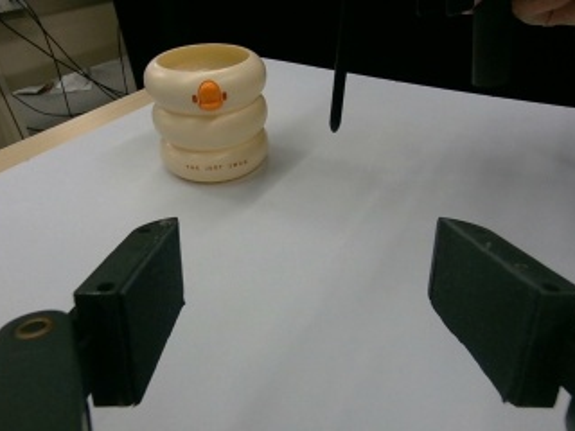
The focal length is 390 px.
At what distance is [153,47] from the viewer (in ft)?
3.923

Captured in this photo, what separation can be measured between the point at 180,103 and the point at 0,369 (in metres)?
0.274

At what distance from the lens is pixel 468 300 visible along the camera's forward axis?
88 mm

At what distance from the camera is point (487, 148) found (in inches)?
16.11

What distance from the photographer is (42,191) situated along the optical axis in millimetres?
342

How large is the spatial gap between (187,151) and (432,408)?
25.7 cm

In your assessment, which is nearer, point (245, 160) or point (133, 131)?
point (245, 160)

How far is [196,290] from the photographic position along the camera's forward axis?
0.833 ft

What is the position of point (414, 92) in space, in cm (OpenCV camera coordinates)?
(17.0, -16.6, 53.1)

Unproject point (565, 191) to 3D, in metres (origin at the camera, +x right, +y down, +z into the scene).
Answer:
(0.245, -0.022, 0.350)

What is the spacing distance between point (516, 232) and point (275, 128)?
26.0 cm

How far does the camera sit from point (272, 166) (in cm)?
37.8

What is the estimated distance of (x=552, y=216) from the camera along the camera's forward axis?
0.321 meters

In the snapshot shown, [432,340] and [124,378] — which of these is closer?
[124,378]

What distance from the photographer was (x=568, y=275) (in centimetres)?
26.9

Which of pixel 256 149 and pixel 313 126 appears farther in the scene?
pixel 313 126

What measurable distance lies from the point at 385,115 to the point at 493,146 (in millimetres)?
123

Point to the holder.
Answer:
(205, 110)
